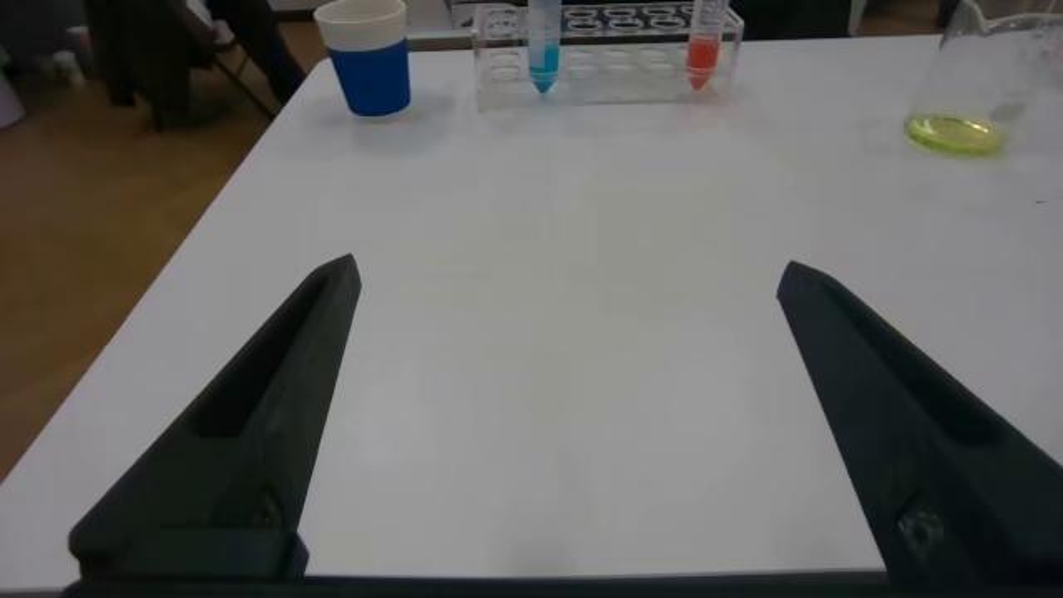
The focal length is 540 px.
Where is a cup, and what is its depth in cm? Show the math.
Location: (359, 24)
Endpoints: (333, 60), (408, 56)
Span in the image = √((408 - 333)² + (60 - 56)²) = 75 px
True span ≈ 6.3 cm
Distance = focal length · true span / span in the image = 540 · 6.3 / 75 = 45.4 cm
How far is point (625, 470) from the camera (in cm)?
24.2
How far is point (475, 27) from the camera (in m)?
0.478
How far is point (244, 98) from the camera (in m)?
2.335
